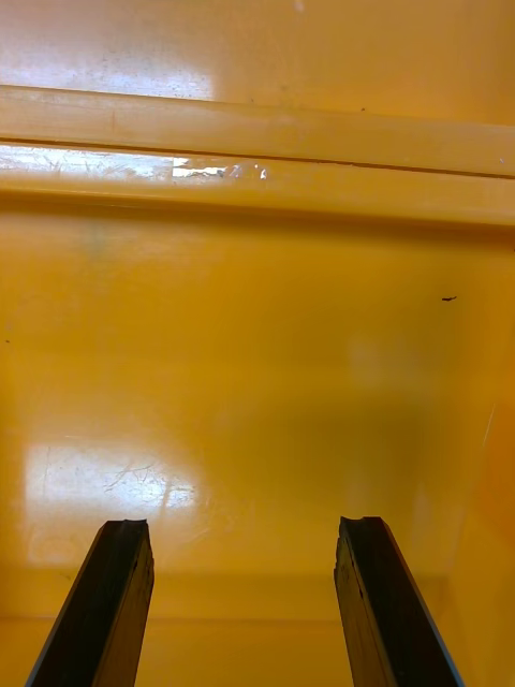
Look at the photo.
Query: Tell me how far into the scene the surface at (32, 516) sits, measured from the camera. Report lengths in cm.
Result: 25.4cm, roughly.
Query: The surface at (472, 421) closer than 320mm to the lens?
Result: Yes.
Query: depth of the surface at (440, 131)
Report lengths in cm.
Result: Around 13.7cm.
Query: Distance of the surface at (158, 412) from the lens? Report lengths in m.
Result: About 0.236m.
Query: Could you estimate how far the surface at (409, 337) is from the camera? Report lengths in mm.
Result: It's roughly 227mm from the lens.
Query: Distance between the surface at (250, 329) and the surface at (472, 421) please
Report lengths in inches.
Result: Around 5.6in.
